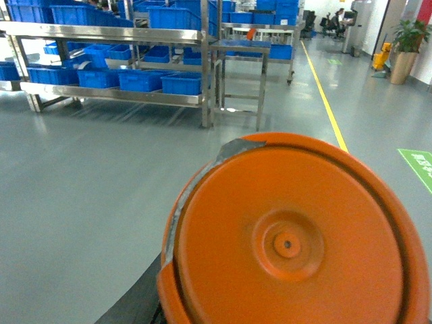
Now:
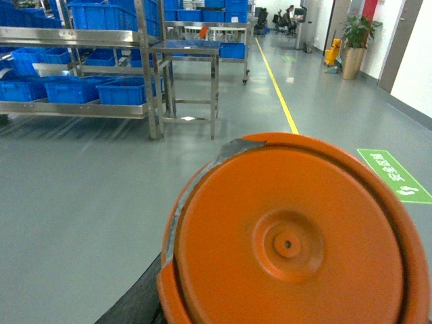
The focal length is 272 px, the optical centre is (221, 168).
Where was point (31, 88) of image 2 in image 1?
[107, 77]
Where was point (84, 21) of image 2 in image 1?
[158, 21]
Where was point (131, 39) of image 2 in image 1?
[195, 37]
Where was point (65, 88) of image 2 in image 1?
[134, 78]
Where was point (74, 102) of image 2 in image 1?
[140, 91]
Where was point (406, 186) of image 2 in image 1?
out of view
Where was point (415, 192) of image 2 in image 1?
out of view
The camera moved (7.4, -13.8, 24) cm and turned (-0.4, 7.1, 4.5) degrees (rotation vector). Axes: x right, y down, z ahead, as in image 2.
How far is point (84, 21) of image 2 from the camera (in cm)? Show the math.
Same point in image 1: (158, 21)
Lens distortion: small
With the camera's turn undone = (158, 21) rotated by (0.4, -7.1, -4.5) degrees = (109, 20)
Disparity in x = 109 - 84 = 25 px
Pixels from centre = 109 - 221 = -112 px
Depth = (focal length × move right - pixels from centre × move ahead) / disparity = (272 × 7.4 - (-112) × 24) / 25 = (2012.8 - (-2688)) / 25 = 4700.8 / 25 = 188.0 cm
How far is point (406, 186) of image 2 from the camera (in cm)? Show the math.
Same point in image 1: out of view, so can't triangulate
Estimated depth ≈ 192.9 cm
